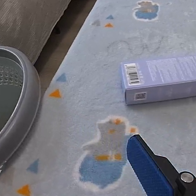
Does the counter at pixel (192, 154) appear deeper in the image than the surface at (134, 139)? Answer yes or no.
Yes.
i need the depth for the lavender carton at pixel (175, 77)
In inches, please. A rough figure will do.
8 inches.
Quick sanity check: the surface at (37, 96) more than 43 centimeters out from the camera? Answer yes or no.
No.
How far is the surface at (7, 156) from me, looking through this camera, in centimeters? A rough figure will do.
19 centimeters.
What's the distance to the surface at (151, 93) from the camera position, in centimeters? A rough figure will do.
22 centimeters.
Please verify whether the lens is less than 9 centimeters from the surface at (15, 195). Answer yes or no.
No.
